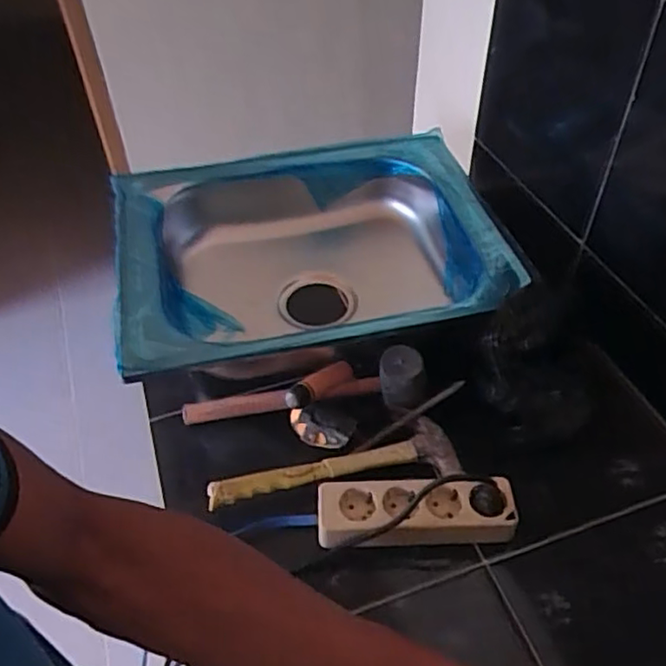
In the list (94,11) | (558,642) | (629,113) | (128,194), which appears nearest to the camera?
(558,642)

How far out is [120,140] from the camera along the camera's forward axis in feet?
6.913

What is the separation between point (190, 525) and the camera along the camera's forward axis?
0.393m

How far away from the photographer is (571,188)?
1.109 meters

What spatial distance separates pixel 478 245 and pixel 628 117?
22.7cm

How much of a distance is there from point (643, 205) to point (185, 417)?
0.648 meters

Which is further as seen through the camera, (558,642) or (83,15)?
(83,15)

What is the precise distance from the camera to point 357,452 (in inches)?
28.54

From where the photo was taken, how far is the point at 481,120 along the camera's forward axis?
3.387 feet

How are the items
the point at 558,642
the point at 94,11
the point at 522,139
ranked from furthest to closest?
the point at 94,11 → the point at 522,139 → the point at 558,642

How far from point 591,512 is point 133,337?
546 mm

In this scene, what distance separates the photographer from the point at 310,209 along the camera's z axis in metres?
1.052

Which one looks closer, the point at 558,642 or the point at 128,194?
the point at 558,642

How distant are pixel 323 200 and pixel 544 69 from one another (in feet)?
1.267

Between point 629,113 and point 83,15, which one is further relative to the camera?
point 83,15

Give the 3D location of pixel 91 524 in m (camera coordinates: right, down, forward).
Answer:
(-0.138, 0.109, 0.361)

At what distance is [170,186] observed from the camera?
0.981 metres

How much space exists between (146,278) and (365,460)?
0.355 metres

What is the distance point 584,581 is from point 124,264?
0.643 m

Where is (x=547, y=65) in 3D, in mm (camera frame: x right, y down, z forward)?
(306, -381, 902)

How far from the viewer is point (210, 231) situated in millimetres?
993

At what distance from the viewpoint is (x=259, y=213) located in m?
1.022

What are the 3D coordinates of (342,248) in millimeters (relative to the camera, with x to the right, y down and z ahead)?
(15, -136, 1018)
